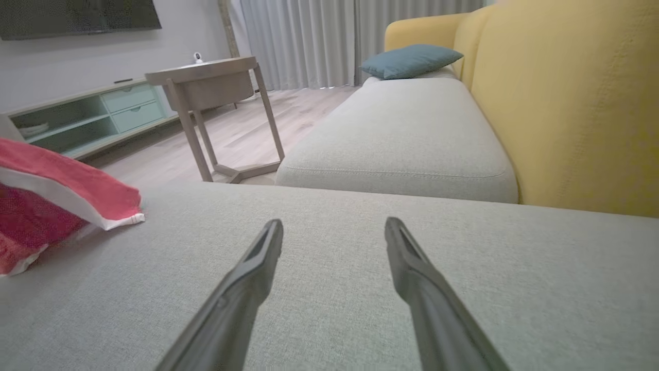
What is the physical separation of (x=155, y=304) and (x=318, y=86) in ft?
12.76

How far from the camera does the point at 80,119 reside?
1787 millimetres

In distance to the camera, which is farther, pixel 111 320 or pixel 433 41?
pixel 433 41

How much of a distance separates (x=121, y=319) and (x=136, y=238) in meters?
0.15

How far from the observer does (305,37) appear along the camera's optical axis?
3.40 m

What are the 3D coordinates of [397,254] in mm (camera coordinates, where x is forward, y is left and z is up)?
(90, -24, -17)

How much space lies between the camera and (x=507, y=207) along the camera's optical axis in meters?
0.34

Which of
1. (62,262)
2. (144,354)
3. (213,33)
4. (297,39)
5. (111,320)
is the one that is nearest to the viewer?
(144,354)

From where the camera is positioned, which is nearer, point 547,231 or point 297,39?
point 547,231

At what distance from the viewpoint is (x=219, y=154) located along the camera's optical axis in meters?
1.77

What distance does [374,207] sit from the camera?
1.230ft

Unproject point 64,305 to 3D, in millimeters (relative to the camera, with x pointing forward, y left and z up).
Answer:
(279, 309, -116)

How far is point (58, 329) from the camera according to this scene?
0.831ft

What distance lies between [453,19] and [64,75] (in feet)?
10.27

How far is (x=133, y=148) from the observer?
2.17 m

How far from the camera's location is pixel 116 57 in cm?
207.5

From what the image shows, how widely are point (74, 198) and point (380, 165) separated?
525mm

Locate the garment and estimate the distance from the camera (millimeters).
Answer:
(57, 175), 324 millimeters
